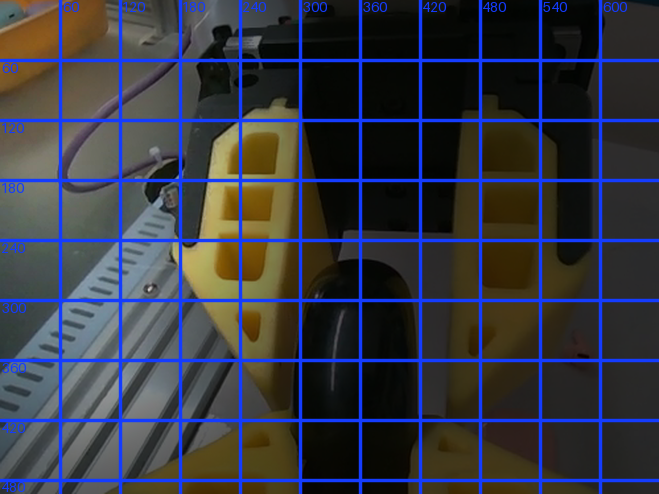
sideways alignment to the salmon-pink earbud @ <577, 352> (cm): right: 15.5
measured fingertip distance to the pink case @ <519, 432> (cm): 24.6
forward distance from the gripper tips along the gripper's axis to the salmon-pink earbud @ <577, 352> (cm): 22.7
